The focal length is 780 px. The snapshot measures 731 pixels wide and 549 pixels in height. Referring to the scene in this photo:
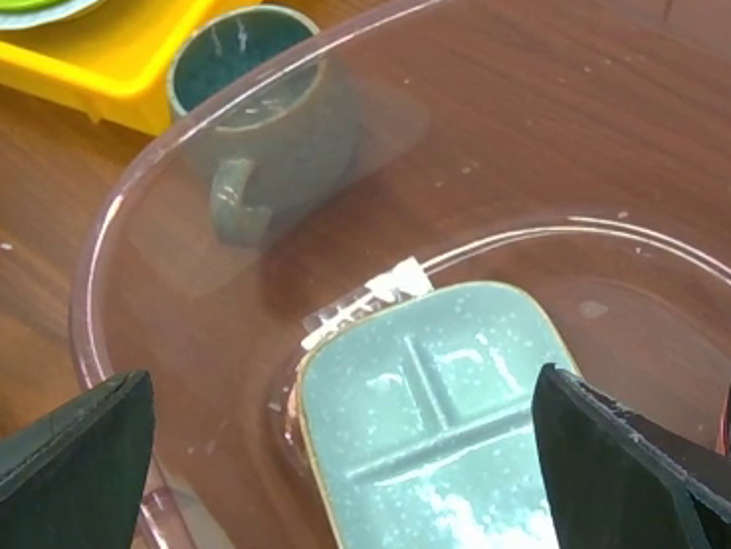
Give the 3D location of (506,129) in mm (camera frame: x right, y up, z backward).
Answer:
(70, 72, -390)

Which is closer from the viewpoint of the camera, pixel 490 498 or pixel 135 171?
pixel 135 171

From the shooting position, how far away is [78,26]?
0.581 m

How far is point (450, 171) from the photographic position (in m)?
0.404

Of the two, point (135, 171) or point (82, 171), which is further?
point (82, 171)

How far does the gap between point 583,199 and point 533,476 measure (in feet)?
0.520

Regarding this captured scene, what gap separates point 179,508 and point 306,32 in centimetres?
28.7

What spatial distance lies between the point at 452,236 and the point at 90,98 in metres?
0.251

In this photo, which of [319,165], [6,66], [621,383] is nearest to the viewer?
[319,165]

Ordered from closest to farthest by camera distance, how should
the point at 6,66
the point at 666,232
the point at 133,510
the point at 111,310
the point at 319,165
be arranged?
the point at 133,510 < the point at 111,310 < the point at 319,165 < the point at 666,232 < the point at 6,66

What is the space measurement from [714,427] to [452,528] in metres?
0.138

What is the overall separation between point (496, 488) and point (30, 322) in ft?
0.964

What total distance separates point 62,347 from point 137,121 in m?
0.154

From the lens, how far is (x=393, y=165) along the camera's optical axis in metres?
0.387

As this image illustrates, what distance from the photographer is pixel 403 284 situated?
0.440m

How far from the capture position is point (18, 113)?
1.819 feet

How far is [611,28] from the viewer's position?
34.1cm

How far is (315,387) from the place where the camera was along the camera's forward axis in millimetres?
394

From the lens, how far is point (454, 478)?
0.376 m

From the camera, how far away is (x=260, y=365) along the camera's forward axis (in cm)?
42.9

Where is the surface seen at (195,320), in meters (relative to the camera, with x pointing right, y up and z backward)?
(-0.078, -0.021, -0.357)

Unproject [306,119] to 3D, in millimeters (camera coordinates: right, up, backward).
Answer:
(-26, 67, -340)

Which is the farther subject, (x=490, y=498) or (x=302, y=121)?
(x=490, y=498)
